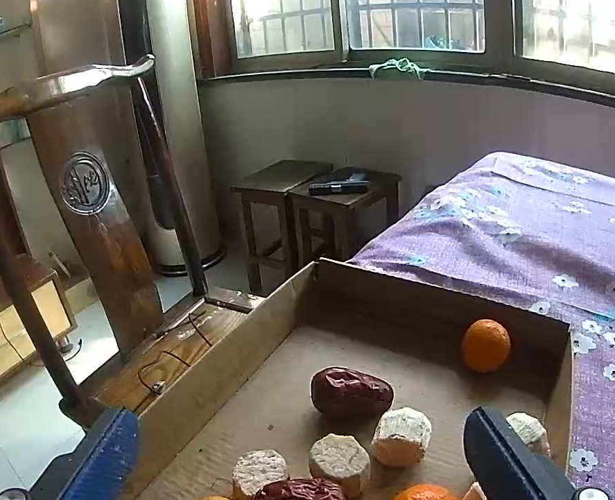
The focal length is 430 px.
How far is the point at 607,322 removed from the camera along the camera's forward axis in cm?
30.9

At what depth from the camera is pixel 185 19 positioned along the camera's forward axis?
64.82 inches

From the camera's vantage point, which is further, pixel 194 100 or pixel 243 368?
pixel 194 100

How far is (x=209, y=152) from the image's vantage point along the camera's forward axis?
6.842 ft

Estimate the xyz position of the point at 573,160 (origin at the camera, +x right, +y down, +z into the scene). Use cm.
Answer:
(85.9, -30.8, 116.8)

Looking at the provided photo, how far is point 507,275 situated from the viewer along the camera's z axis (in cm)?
39.0

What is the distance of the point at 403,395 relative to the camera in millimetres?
256

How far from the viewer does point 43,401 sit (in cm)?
124.0

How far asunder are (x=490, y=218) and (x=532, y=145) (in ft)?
3.15

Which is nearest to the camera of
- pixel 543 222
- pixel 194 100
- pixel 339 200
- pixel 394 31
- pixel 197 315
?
pixel 543 222

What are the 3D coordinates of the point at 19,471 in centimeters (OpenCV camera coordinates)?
(-90.6, 67.1, 97.2)

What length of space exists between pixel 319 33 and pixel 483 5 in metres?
0.77

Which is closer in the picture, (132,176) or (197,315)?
(197,315)

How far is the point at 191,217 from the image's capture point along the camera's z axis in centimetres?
193.2

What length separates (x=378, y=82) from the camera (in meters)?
1.48

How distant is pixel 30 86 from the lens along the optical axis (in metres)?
0.51

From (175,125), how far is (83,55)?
57.3 cm

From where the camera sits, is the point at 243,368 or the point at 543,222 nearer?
the point at 243,368

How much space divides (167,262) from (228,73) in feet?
3.23

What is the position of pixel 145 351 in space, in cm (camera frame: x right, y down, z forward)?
(-29.3, 18.0, 71.4)

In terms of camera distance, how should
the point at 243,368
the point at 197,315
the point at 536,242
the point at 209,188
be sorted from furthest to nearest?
the point at 209,188, the point at 197,315, the point at 536,242, the point at 243,368

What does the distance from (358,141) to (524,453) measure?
5.339 feet

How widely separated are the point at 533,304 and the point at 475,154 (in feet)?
3.82
